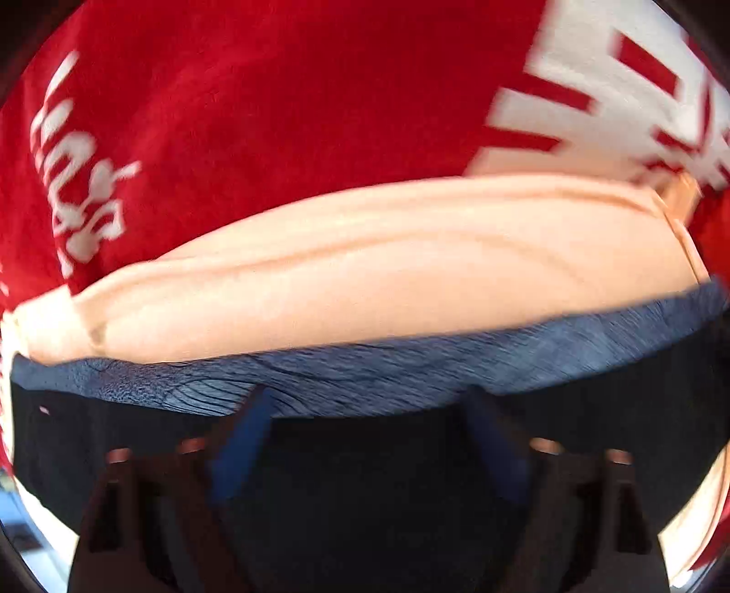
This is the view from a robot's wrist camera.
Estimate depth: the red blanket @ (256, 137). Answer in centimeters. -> I'd estimate 11 centimeters.
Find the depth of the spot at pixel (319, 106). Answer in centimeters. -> The spot at pixel (319, 106) sits about 11 centimeters away.
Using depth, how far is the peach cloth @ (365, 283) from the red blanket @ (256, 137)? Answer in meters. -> Close to 0.09 meters.
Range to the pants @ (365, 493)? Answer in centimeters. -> It's about 11 centimeters away.
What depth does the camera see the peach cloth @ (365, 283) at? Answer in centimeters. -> The peach cloth @ (365, 283) sits about 14 centimeters away.
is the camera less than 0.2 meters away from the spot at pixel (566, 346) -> yes
